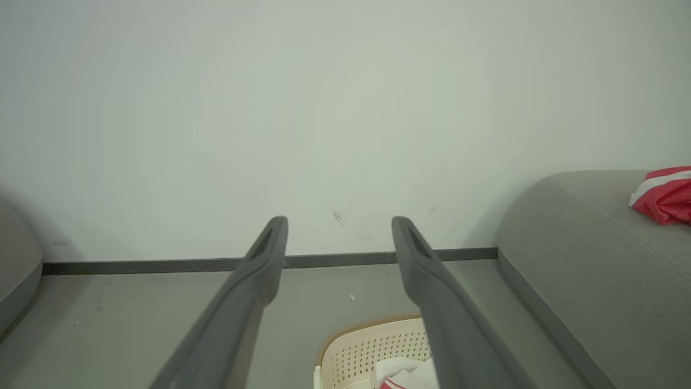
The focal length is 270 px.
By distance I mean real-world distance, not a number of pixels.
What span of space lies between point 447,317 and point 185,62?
23.40 inches

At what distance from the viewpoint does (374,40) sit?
1.650 feet

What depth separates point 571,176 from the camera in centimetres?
57.9

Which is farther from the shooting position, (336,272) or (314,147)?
(336,272)

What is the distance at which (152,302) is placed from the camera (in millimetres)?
611

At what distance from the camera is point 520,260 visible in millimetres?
632

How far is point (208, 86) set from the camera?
20.24 inches

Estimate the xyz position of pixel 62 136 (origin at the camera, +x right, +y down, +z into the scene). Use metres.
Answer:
(-0.593, -0.099, 0.528)

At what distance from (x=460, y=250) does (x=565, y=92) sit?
0.492 meters

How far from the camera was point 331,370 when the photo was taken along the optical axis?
0.440 meters

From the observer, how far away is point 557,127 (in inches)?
24.39

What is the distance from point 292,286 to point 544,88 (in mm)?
758

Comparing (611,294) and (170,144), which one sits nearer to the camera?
(611,294)

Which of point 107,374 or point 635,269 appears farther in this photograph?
point 107,374

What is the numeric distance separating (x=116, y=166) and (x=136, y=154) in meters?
0.062

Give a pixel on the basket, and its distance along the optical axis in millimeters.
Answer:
(366,345), 470 millimeters

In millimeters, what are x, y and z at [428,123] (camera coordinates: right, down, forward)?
(189, -135, 593)

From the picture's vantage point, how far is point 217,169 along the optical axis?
60.1cm
